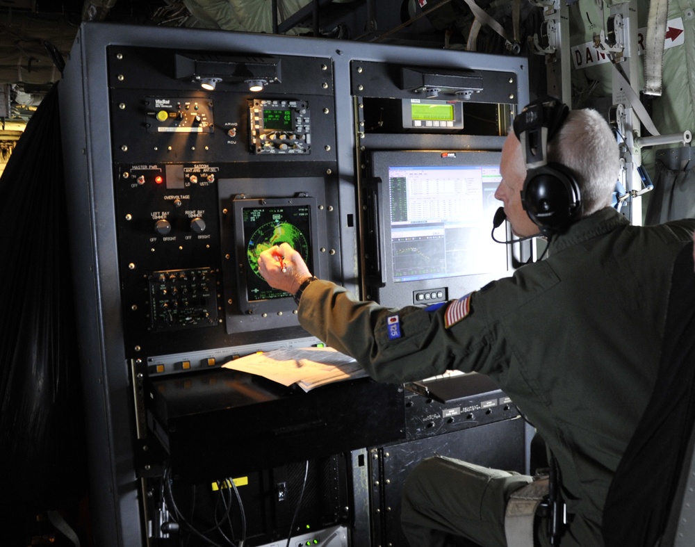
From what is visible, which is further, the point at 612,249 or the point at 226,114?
the point at 226,114

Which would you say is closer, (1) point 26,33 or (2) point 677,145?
(2) point 677,145

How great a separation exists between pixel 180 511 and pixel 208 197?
981 mm

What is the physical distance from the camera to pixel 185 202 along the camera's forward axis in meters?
2.01

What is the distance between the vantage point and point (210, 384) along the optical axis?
6.18ft

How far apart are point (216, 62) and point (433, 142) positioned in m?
0.82

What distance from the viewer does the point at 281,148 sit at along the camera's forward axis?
6.93 ft

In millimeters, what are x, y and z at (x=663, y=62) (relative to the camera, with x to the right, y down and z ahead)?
(1429, -952, 3012)

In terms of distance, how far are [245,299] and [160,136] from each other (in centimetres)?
55

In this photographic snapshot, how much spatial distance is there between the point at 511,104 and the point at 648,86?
712mm

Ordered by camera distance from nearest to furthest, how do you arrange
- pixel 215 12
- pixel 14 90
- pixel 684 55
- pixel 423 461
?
pixel 423 461 < pixel 684 55 < pixel 215 12 < pixel 14 90

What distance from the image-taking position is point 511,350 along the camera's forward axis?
1.42m

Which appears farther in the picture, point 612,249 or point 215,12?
point 215,12

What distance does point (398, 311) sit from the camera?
5.20 feet

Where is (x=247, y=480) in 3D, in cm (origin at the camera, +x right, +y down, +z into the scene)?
(-33, 68, 217)

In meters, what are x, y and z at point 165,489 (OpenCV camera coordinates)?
(-0.54, 0.64, 1.96)

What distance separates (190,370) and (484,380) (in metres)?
0.96

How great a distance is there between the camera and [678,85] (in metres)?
3.00

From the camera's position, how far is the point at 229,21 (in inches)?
140

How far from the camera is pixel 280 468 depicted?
221 centimetres

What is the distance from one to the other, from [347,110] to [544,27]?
1123 mm

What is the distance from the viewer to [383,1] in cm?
332

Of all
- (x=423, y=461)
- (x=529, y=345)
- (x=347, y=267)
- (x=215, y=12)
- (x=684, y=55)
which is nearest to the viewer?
(x=529, y=345)
